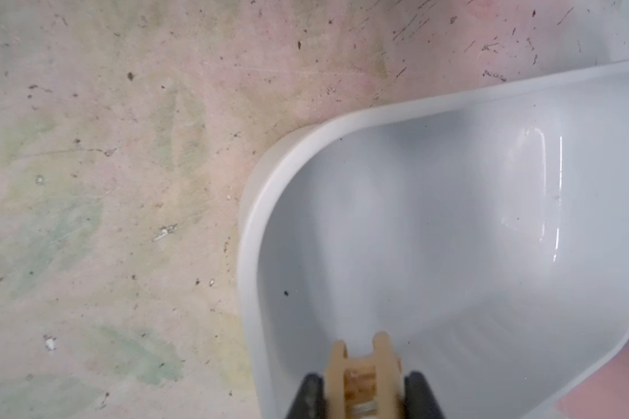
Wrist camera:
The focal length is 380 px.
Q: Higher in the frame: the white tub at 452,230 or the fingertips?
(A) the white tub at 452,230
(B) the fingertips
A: (A)
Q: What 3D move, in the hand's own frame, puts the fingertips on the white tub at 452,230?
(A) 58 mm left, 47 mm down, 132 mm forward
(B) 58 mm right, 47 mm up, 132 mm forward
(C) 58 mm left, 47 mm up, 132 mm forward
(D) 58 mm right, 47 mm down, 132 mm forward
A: (D)
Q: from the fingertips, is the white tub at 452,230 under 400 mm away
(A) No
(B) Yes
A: (B)
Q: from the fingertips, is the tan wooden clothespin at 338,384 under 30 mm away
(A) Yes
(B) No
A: (A)
